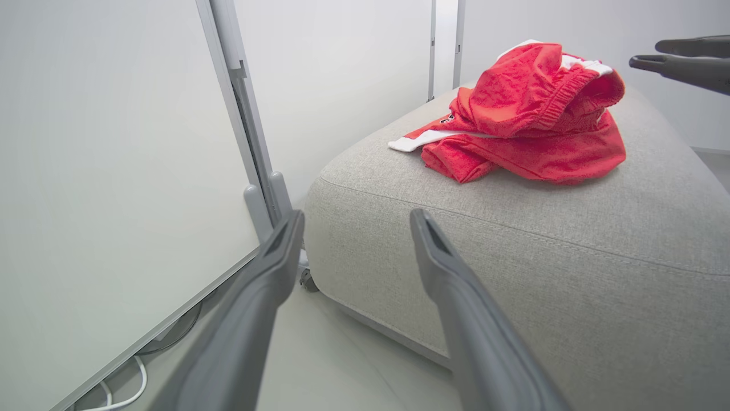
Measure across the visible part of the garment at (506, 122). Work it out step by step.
True size ~ 13.7 cm
Edge pixels: (506, 168), (508, 50)
Apparent size = sqrt((508 - 506)**2 + (168 - 50)**2) = 118 px
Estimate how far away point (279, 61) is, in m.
0.647
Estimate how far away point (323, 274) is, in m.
0.482
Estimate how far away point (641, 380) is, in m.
0.241
